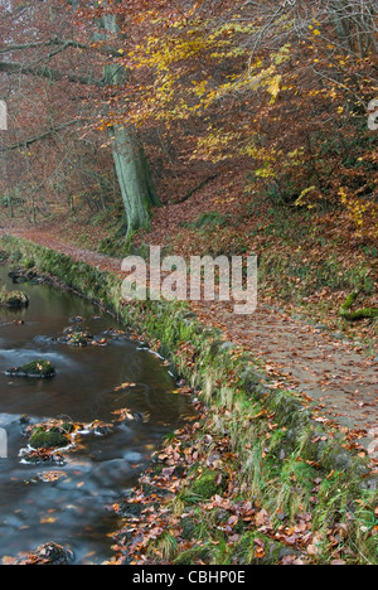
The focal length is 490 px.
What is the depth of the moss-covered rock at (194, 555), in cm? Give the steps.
Edge pixels: (175, 559), (210, 558)
True size ≈ 32.0 cm
Size in the image = √((210 − 175)² + (559 − 558)²) = 35 px
Distance from the camera = focal length × true size / size in the image = 490 × 32.0 / 35 = 448.0 cm
